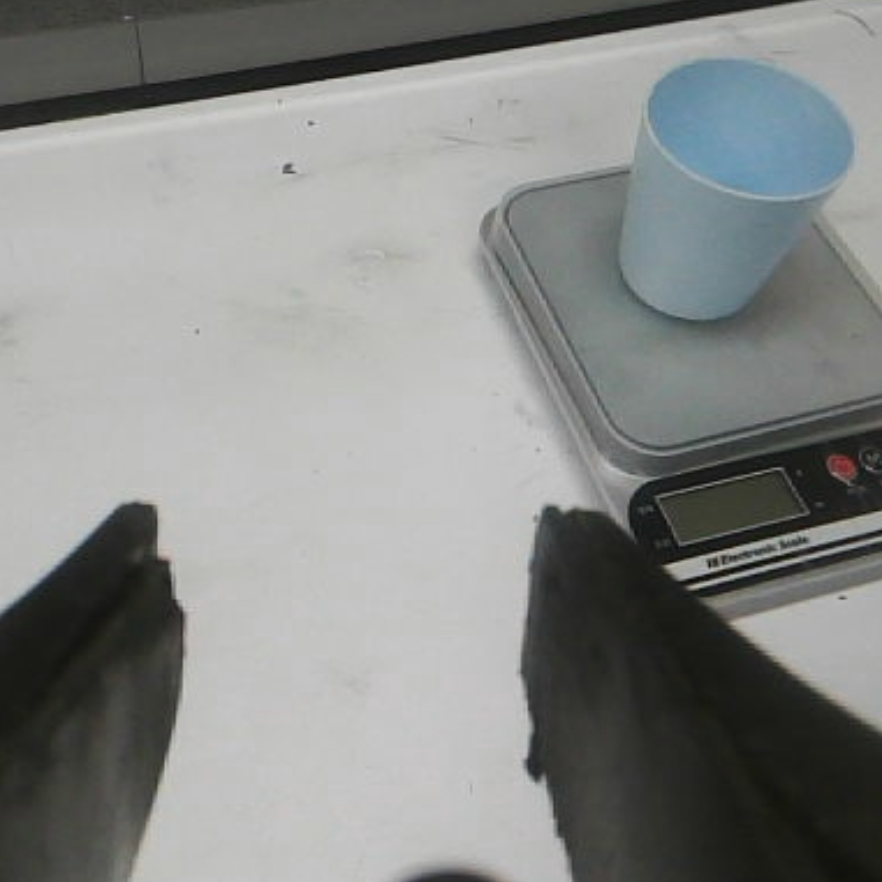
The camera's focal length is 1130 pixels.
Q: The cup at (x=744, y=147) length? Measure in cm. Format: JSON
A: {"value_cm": 10.0}
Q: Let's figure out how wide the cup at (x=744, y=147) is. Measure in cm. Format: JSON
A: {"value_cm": 7.0}
